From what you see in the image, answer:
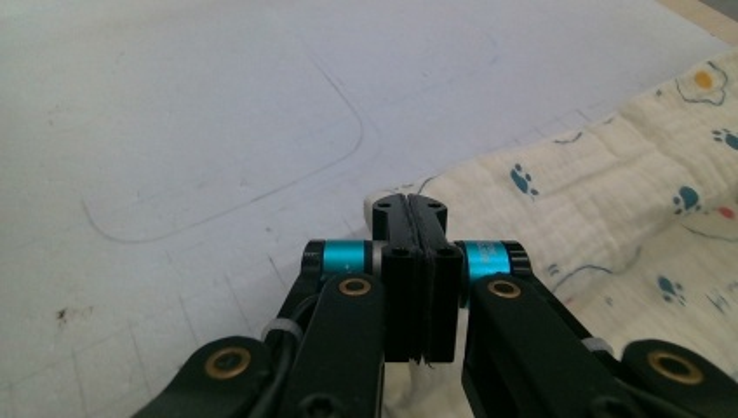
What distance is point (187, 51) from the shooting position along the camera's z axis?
0.784 ft

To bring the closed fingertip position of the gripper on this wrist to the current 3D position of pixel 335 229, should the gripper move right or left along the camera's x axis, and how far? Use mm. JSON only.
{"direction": "left", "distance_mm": 26}

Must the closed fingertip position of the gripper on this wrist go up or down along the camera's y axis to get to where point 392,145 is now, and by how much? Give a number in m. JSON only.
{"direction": "up", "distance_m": 0.043}

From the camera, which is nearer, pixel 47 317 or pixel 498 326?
pixel 498 326

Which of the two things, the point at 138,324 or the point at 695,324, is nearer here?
the point at 138,324

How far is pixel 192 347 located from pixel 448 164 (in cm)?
15.2

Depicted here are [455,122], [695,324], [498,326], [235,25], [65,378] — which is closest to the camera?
[498,326]

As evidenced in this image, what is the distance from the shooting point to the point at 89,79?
216 mm

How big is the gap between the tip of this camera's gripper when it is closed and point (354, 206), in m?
0.078

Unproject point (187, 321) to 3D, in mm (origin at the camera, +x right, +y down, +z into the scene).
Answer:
(-73, 45, 150)

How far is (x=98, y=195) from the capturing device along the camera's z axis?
0.579 ft

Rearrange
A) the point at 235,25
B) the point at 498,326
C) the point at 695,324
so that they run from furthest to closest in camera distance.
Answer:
1. the point at 235,25
2. the point at 695,324
3. the point at 498,326

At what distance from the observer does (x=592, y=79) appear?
27.2 centimetres

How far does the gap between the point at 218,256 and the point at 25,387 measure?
0.076m

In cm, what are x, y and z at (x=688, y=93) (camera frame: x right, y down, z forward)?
(15.8, -5.7, 18.5)

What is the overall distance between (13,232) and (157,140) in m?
0.072

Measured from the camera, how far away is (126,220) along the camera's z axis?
17.1cm

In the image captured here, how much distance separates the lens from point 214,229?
173 millimetres

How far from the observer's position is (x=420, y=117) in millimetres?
230

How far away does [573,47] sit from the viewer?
29.3 cm

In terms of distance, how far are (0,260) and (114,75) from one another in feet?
0.390

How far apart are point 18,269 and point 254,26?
196 mm

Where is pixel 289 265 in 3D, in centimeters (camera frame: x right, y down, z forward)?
(-3.5, 2.5, 16.8)

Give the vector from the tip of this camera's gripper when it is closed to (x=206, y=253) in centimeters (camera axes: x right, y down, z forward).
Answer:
(-8.2, 1.2, 5.3)

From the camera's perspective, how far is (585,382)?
1.99 inches

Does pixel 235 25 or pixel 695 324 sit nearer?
pixel 695 324

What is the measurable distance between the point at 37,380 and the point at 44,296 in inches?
1.27
